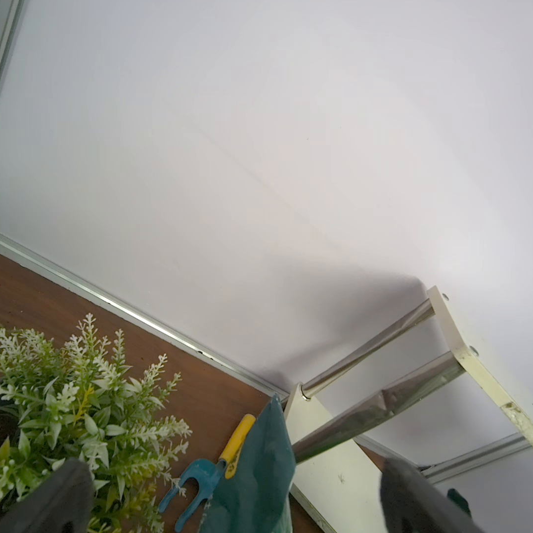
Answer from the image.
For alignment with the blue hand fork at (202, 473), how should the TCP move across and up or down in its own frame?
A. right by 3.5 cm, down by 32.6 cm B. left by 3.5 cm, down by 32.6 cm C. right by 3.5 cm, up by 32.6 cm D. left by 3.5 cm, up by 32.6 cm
B

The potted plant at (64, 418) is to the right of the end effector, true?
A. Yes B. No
B

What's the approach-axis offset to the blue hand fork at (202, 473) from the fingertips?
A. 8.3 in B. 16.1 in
A

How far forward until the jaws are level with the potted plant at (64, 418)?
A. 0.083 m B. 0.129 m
A

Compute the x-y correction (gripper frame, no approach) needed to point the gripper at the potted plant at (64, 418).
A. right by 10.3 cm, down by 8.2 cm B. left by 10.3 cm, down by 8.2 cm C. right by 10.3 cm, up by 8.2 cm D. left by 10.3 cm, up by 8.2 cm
B

